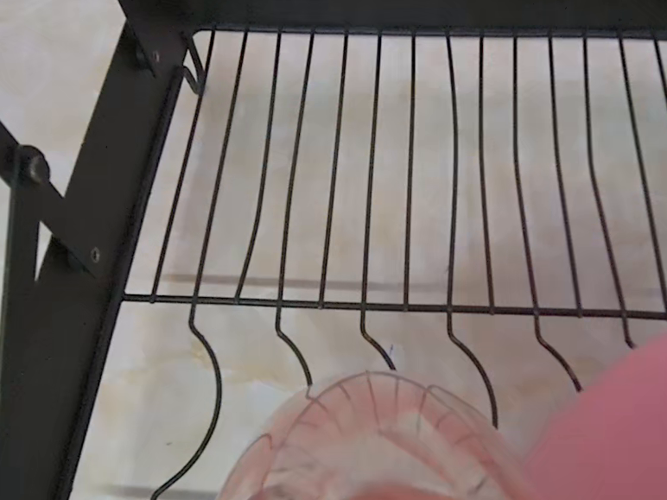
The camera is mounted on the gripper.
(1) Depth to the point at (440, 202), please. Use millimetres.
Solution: Maybe 277 millimetres.
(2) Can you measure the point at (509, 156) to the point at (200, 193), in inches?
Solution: Around 6.1 inches.
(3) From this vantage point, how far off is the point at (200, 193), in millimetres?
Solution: It's about 299 millimetres away.
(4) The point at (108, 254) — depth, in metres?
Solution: I'd say 0.241 metres.
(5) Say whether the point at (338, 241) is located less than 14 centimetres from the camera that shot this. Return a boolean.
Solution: false
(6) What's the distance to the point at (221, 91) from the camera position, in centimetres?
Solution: Maybe 32.6 centimetres.
